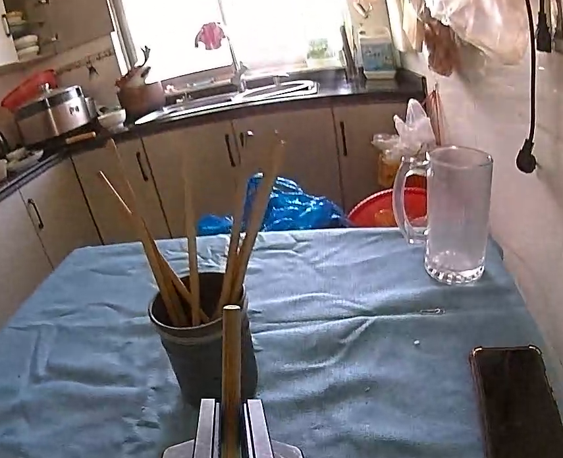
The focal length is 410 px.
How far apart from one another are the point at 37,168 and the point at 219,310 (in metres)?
1.385

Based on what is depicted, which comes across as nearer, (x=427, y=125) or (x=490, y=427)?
(x=490, y=427)

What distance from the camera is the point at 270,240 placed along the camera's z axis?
2.001 feet

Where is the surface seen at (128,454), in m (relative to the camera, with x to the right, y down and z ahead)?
(-0.130, 0.192, 0.291)

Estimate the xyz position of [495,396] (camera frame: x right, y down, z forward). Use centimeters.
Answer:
(19.5, 13.5, 29.9)

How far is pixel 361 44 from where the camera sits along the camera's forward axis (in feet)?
5.452

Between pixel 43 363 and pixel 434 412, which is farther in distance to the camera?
pixel 43 363

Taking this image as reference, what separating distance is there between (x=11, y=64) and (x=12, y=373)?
1772 mm

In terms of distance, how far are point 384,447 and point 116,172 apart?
1.570 meters

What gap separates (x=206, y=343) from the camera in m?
0.295

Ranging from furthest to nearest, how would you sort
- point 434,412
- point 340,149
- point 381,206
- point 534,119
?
point 340,149
point 381,206
point 534,119
point 434,412

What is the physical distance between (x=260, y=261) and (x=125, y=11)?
194.9cm

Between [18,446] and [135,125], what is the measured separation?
1466 millimetres

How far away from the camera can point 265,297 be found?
48.2cm

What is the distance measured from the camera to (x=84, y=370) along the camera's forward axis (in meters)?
0.395

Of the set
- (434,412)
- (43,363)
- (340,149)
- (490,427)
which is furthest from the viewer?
(340,149)

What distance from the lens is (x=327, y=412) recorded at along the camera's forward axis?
320mm

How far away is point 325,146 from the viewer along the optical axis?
4.794 ft

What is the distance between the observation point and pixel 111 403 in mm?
346

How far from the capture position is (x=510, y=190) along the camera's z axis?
707mm

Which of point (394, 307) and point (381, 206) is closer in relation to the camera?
point (394, 307)

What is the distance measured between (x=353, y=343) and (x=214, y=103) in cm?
139.7

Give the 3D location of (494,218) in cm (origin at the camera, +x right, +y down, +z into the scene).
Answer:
(47.3, -4.3, 81.3)
